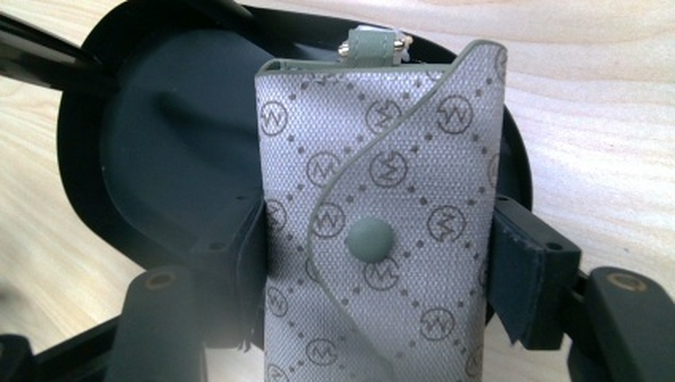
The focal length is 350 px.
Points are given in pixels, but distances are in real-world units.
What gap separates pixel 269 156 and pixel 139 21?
0.723 feet

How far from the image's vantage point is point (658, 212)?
127mm

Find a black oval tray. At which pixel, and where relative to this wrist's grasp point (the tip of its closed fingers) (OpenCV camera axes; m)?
[128, 159], offset (-0.159, -0.029, 0.135)

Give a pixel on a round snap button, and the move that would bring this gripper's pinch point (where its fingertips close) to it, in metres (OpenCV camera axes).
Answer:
(370, 241), offset (-0.002, 0.004, -0.042)

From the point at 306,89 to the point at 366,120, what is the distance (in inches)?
0.54

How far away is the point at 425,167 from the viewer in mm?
68

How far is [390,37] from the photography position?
7.7cm

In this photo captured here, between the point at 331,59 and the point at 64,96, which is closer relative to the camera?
the point at 331,59

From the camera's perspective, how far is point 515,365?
142mm

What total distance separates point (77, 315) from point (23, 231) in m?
0.10

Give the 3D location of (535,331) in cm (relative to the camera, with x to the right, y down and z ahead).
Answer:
(3.9, 2.8, 6.7)

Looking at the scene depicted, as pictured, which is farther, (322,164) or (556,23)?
(556,23)

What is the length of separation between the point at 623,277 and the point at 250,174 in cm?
17.4

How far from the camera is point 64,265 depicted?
0.27 m

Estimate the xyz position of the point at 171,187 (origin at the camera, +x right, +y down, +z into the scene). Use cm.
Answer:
(-10.9, -0.2, 22.8)

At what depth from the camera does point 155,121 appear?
0.24m

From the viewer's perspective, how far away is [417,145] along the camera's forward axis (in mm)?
67

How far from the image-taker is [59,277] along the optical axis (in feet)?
0.89
